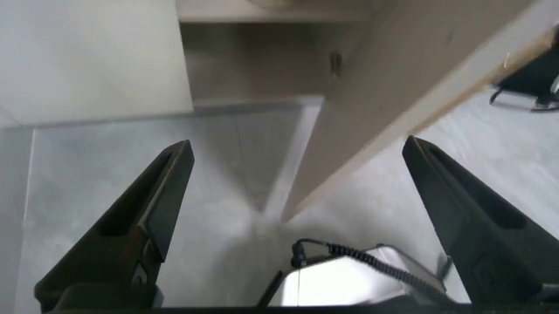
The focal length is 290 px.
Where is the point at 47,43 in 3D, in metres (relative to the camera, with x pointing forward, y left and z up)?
(0.466, 0.381, 0.198)

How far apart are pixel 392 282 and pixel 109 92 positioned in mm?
714

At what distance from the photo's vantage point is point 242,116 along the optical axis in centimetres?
91.3

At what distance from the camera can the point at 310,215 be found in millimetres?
831

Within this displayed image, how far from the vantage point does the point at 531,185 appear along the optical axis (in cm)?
107.7

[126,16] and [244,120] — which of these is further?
[244,120]

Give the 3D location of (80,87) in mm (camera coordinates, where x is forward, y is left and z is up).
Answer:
(579, 405, 154)

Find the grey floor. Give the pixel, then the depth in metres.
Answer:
(218,174), 0.830 metres

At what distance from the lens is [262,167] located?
2.830 ft

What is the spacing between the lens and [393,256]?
582mm

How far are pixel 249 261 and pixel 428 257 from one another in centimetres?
53.6

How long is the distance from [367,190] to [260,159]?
13.85 inches

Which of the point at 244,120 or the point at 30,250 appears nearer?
the point at 30,250

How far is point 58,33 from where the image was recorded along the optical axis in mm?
453

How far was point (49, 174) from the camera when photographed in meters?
0.74

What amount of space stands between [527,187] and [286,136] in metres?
0.96

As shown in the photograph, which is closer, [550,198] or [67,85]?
[67,85]

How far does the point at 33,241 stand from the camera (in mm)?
678
